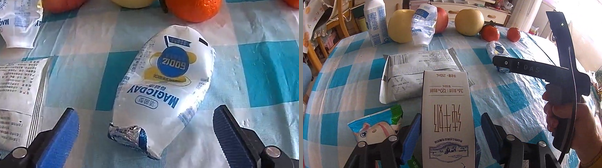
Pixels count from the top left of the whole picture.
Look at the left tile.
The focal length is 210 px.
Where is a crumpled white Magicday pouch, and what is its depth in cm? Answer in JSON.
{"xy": [166, 84], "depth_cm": 12.9}
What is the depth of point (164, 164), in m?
0.114
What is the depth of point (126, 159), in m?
0.121
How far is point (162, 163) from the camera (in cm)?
11.5
